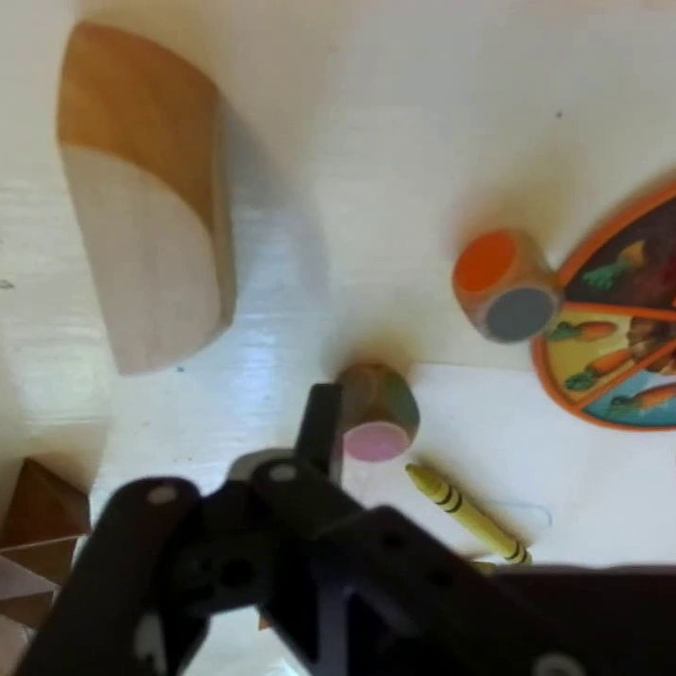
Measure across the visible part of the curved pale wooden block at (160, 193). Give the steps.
True size ≈ 2.7 cm
Endpoints: (73, 201), (222, 189)
Size in pixels = √((222 - 73)² + (201 - 189)²) = 149 px
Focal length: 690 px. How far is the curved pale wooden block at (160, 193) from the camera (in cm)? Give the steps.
Depth = focal length × true size / size in pixels = 690 × 2.7 / 149 = 12.5 cm
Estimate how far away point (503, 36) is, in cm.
13.0
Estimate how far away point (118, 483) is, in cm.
21.2
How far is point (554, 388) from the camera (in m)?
0.196
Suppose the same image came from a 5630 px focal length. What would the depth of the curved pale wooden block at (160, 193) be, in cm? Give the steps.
Depth = focal length × true size / size in pixels = 5630 × 2.7 / 149 = 102.0 cm
